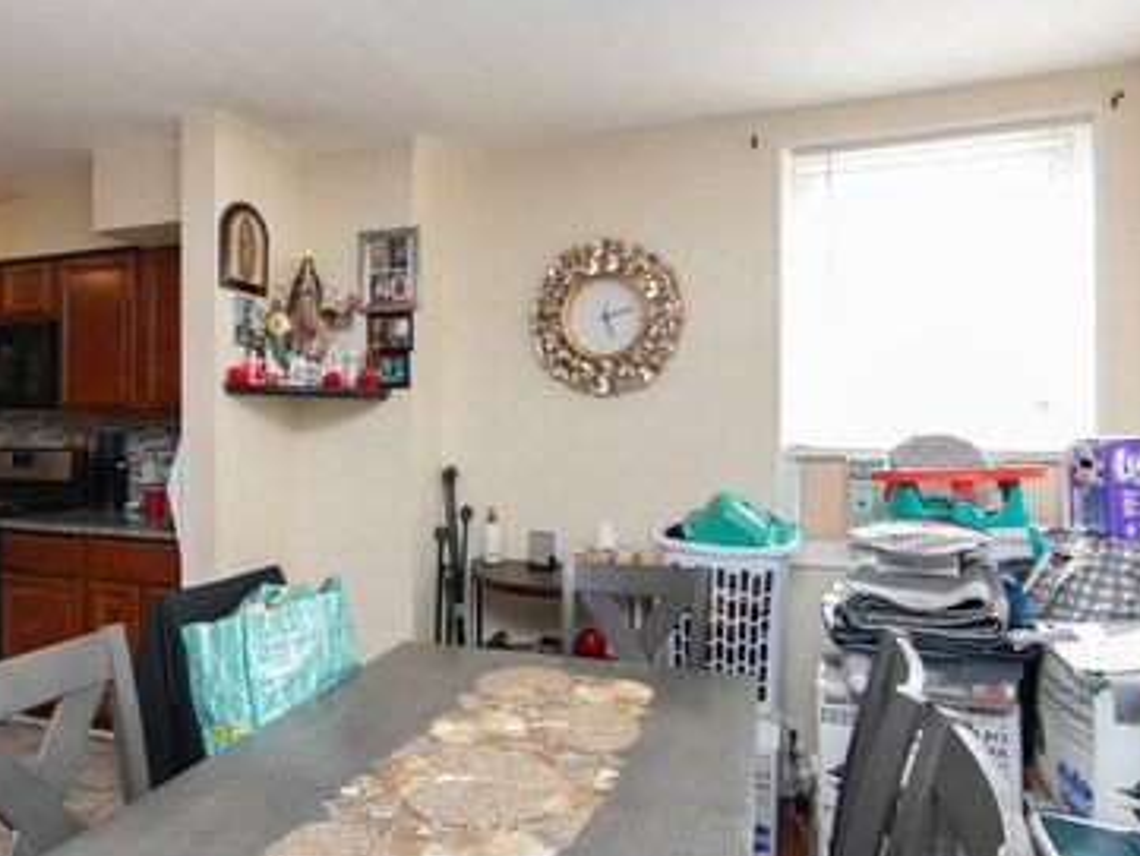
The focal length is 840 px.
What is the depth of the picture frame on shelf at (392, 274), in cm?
343.9
